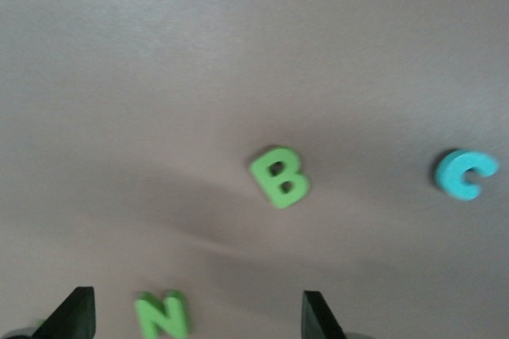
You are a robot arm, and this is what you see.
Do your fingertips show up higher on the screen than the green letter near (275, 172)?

no

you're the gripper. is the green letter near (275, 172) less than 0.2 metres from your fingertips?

yes

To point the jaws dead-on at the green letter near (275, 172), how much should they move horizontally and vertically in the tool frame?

right 0.041 metres; up 0.060 metres

